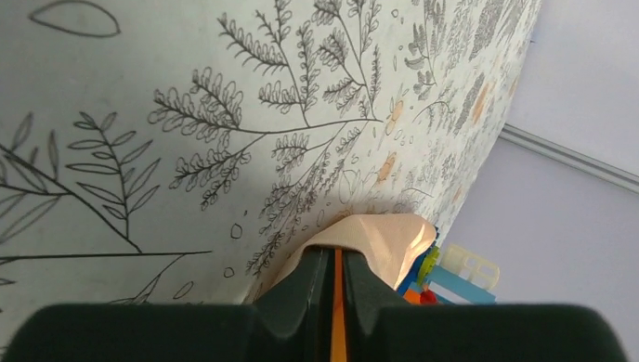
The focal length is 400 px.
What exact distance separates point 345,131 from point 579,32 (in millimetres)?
524

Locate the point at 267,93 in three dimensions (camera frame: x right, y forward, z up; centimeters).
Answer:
(-1.3, 9.8, 2.1)

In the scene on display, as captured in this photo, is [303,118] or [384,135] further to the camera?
[384,135]

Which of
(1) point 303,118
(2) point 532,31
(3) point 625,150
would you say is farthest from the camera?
(3) point 625,150

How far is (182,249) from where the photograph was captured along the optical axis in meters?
0.097

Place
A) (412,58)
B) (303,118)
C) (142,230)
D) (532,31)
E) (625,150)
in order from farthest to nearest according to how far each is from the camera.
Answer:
(625,150)
(532,31)
(412,58)
(303,118)
(142,230)

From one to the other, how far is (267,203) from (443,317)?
0.093 meters

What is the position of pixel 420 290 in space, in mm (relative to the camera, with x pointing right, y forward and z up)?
(135, 522, -147)

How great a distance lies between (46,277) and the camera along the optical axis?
0.069 meters

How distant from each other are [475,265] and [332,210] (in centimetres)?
42.5

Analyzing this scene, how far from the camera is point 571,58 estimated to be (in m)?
0.564

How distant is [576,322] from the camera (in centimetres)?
3.2

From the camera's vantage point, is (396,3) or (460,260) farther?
(460,260)

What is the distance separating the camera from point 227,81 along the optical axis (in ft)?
0.279

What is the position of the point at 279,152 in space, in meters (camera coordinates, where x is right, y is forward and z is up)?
(-0.011, 0.115, 0.008)

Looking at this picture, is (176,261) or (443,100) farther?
(443,100)

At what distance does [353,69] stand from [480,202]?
0.861 meters

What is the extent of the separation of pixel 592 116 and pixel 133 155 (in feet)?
2.643

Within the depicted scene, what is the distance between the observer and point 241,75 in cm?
8.7

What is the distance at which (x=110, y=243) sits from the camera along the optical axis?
0.077 m

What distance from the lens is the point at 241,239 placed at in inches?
4.65

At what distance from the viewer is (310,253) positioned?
0.404ft

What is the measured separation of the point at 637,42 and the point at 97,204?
0.614 meters
